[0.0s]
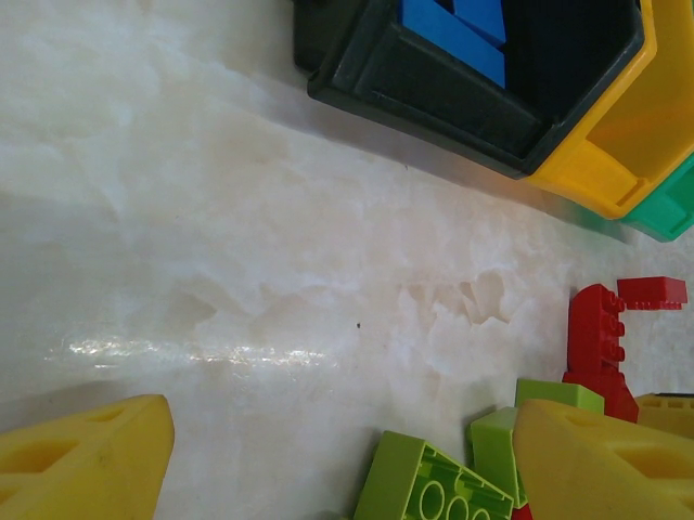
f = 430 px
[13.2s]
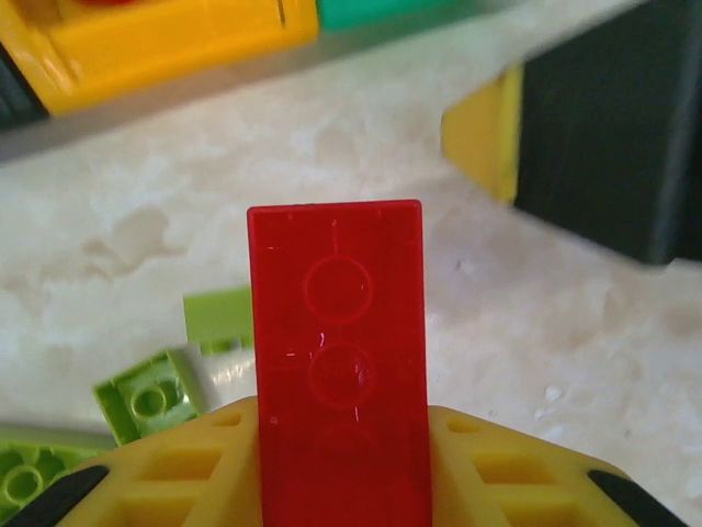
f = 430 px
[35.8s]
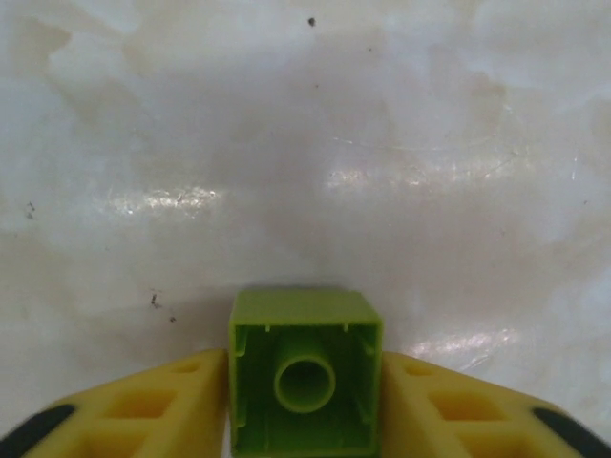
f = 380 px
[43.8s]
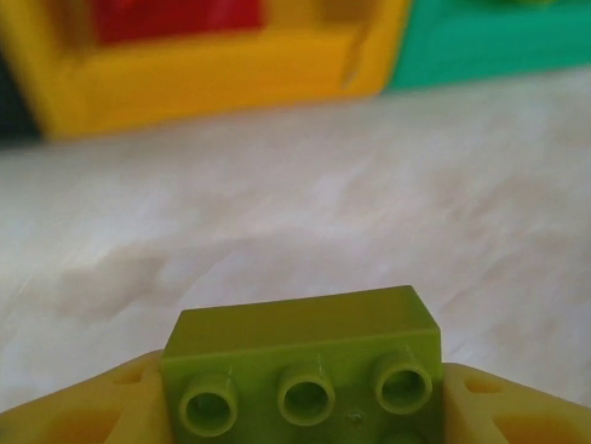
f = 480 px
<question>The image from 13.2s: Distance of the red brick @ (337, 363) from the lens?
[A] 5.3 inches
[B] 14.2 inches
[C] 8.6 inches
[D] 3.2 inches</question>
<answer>D</answer>
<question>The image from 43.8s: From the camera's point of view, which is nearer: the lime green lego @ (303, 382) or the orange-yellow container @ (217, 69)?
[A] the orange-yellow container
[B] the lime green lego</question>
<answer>B</answer>
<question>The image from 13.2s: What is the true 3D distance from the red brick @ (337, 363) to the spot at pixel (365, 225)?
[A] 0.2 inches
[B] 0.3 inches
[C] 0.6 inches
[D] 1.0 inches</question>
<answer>D</answer>
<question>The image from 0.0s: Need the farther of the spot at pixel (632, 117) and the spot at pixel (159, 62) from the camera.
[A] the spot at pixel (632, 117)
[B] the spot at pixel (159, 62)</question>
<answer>A</answer>
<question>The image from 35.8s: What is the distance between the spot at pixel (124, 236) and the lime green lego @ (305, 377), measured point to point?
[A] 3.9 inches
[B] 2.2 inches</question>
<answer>B</answer>
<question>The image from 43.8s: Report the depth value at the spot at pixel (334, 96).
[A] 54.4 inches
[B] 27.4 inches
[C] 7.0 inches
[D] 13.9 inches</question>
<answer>C</answer>
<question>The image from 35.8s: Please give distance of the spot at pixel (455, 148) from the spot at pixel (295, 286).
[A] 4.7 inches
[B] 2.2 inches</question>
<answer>B</answer>
